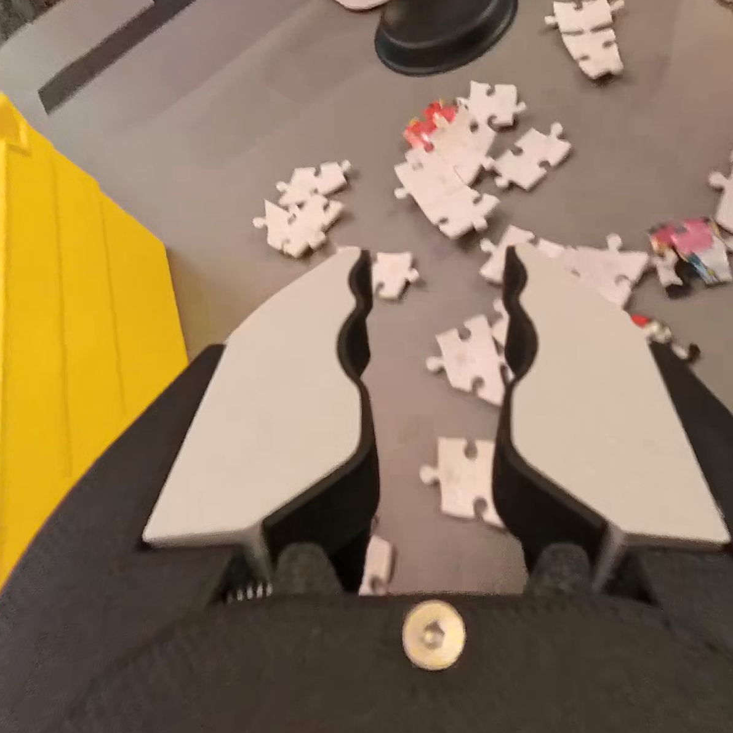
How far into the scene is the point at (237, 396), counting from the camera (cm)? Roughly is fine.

Estimated at 9 cm.

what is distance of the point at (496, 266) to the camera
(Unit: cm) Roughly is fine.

Around 21 cm.

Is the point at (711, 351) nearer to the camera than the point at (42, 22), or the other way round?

Going with the point at (711, 351).

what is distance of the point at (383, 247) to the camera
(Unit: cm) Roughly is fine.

24 cm from the camera.

